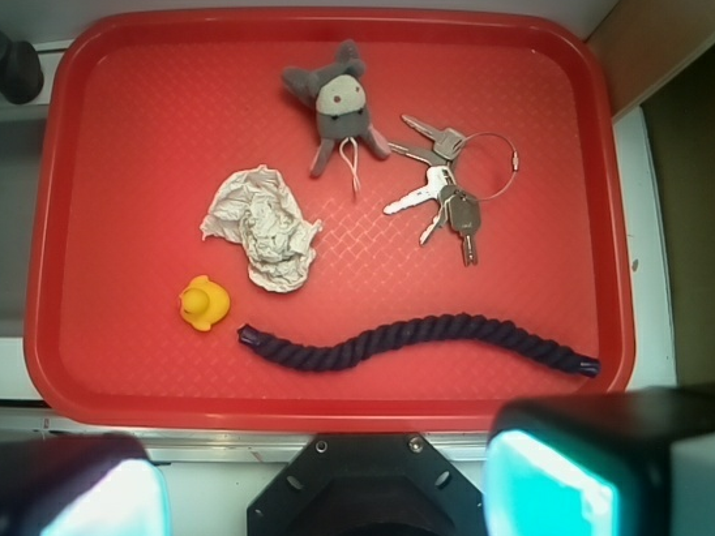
1. Quick one: depth of the red tray located at (141, 127), in cm? No need to be exact. Leave out the unit.
32
2. Let me know the depth of the yellow rubber duck located at (202, 304). Give it in cm. No need to be exact. Leave out the unit.
28
3. How far is the crumpled white paper located at (262, 226) from me, looking through this camera, in cm? No need to be exact. Leave out the unit.
29
4. ok so the spot at (56, 331) and the spot at (54, 54), which one is further away from the camera in this shot
spot at (54, 54)
5. What is the direct line distance between the yellow rubber duck located at (202, 304) and the red tray located at (141, 127), in cm? No need to be exact. Leave out the unit.
15
6. what is distance of the grey plush mouse located at (337, 99) to the camera
Give it in cm. No need to be exact. Leave out the unit.
31
